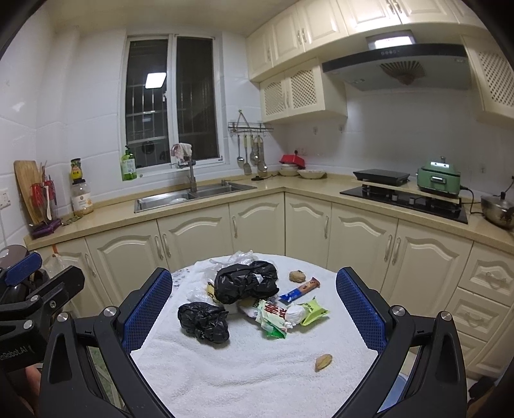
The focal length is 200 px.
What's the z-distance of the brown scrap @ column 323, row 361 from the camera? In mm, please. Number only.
254
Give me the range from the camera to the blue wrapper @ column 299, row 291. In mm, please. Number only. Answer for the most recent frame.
465
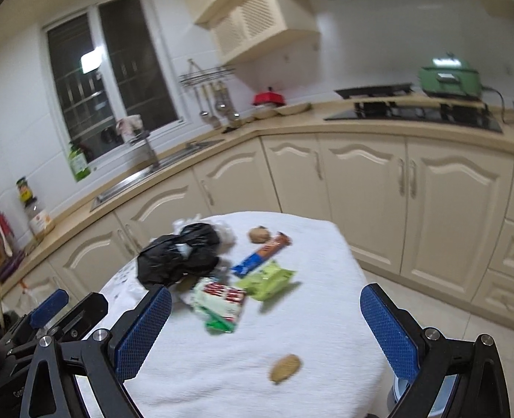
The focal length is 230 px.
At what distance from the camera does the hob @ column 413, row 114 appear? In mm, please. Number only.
681
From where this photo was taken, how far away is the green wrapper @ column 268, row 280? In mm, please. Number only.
315
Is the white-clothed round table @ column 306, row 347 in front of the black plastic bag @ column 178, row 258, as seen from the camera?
yes
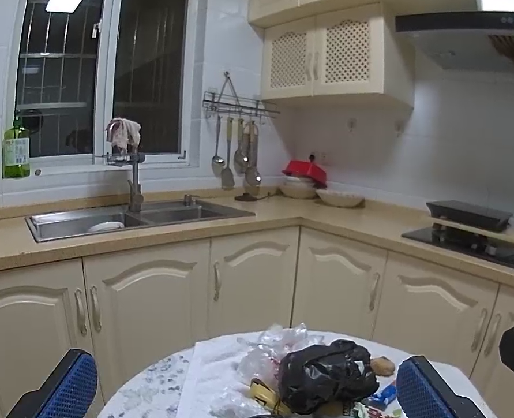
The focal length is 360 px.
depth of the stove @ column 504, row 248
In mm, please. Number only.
1116
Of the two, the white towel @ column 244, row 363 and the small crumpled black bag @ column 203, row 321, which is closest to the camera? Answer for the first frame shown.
white towel
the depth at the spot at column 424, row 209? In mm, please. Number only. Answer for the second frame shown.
722
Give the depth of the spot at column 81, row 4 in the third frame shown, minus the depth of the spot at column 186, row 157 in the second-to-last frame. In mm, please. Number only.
295
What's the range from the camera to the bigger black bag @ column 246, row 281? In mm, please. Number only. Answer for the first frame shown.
394
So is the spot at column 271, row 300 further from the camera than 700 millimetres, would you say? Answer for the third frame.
yes
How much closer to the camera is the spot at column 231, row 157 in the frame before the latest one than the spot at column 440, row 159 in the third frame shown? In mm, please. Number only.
431
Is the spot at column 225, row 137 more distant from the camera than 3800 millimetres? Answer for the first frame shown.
no
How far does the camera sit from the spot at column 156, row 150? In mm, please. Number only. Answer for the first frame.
1545
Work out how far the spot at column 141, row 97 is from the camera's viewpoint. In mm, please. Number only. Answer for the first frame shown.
1343
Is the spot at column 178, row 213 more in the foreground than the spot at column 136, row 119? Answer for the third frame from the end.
yes
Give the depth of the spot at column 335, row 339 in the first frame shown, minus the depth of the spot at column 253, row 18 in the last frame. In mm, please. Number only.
-1637
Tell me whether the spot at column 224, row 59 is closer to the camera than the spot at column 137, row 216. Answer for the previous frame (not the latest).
no
